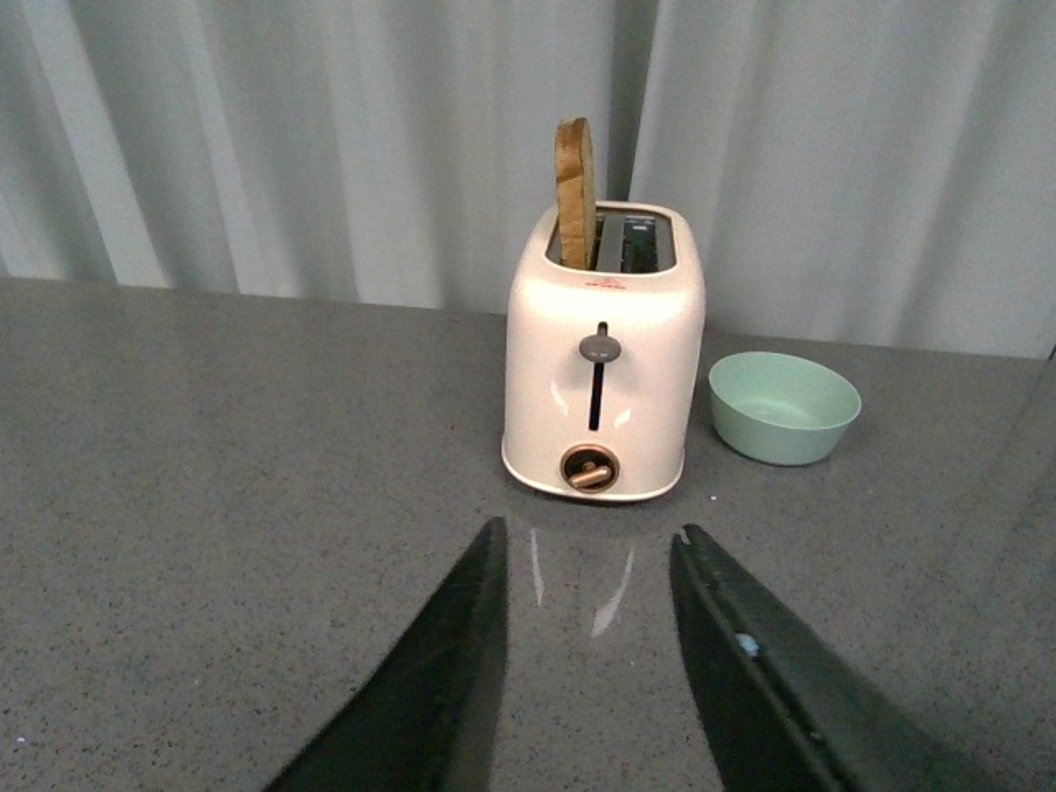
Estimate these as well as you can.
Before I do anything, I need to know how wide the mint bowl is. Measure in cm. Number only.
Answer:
11.8
